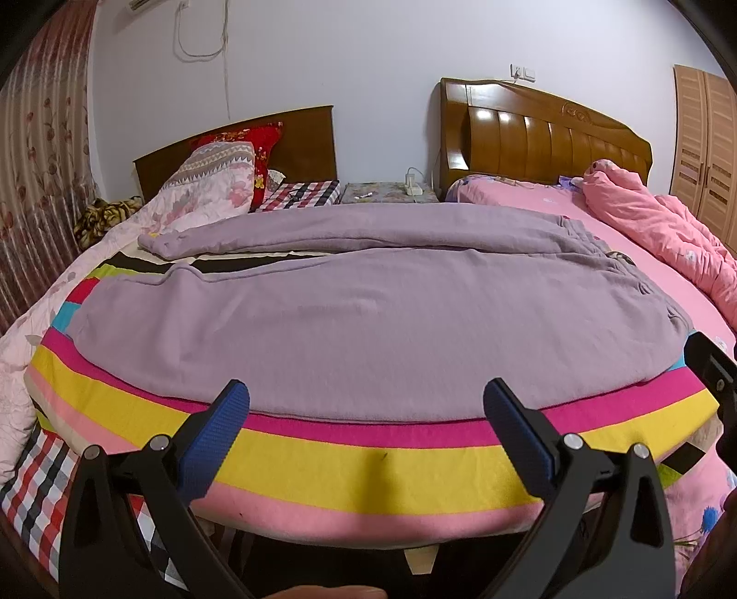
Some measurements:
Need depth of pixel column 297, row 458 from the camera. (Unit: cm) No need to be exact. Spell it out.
Fifteen centimetres.
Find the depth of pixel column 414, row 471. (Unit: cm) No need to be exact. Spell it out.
Fourteen centimetres.
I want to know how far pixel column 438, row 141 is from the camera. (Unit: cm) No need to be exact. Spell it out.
One hundred forty-one centimetres.
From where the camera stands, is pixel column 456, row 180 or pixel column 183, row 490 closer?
Pixel column 183, row 490.
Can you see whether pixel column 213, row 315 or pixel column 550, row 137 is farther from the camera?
Pixel column 550, row 137.
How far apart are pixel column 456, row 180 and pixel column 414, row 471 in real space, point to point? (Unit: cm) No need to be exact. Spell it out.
One hundred fifty-two centimetres.
